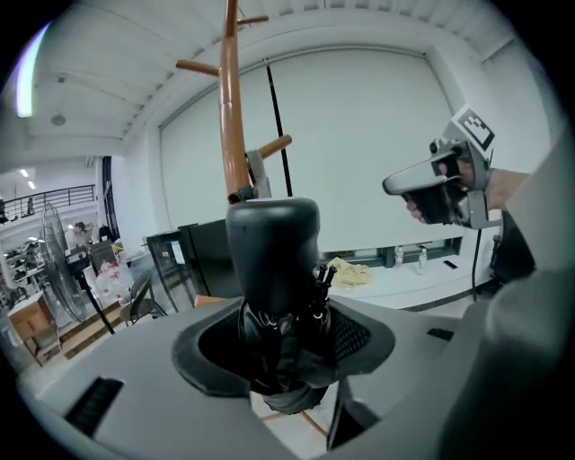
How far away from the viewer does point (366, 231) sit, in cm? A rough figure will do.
101 cm
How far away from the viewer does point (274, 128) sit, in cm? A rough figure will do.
101 cm
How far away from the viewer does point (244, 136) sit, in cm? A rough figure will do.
108 cm
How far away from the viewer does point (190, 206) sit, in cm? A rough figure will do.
144 cm
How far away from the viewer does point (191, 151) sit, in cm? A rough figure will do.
127 cm
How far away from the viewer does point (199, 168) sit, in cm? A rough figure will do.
129 cm
